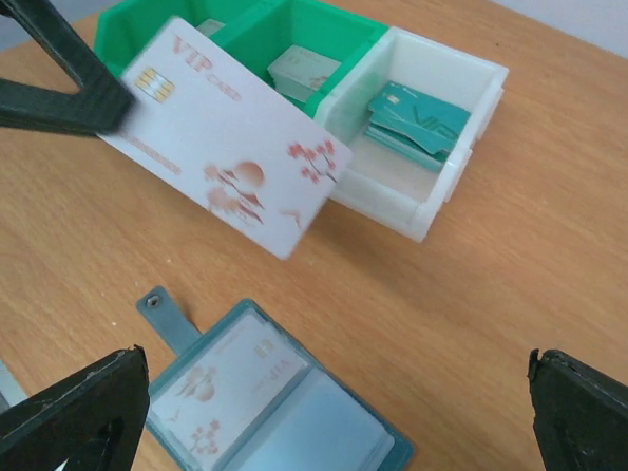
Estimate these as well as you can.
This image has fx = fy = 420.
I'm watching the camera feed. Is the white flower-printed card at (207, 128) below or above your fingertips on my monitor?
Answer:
Above
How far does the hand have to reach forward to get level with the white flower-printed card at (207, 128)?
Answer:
8.0 cm
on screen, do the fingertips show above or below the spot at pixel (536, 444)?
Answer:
Above
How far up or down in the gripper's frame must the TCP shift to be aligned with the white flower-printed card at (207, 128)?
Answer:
3.8 cm up
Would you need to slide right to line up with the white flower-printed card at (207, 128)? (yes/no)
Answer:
No
